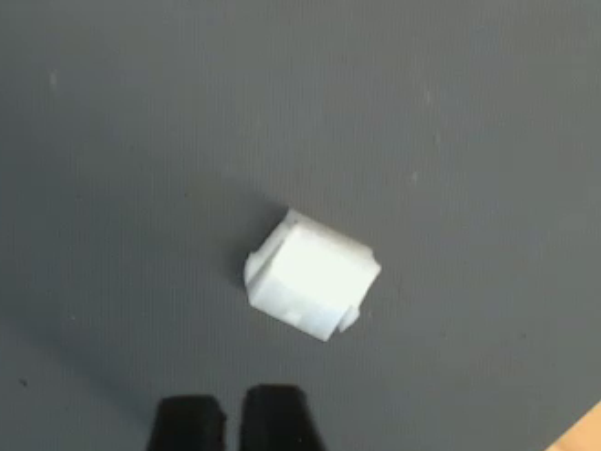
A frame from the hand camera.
Input: Grasp planning: width of the white terminal?
Output: 1.1 inches
